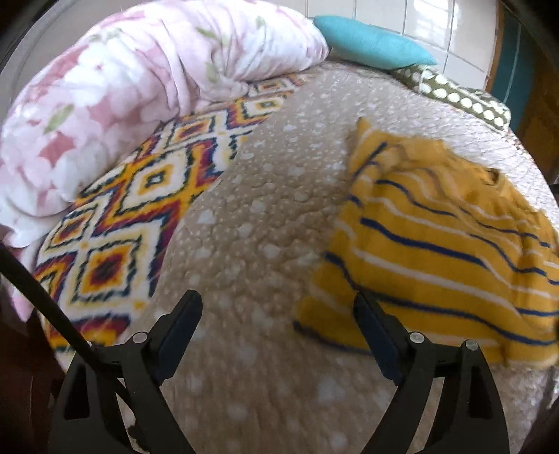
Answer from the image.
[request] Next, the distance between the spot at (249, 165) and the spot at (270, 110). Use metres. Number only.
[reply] 0.168
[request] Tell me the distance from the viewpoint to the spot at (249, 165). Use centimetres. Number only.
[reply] 21.9
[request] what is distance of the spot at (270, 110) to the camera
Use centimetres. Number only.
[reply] 31.9
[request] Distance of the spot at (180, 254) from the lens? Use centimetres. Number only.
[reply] 16.2
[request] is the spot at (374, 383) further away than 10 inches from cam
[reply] no
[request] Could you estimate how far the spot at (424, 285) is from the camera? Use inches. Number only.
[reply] 4.5
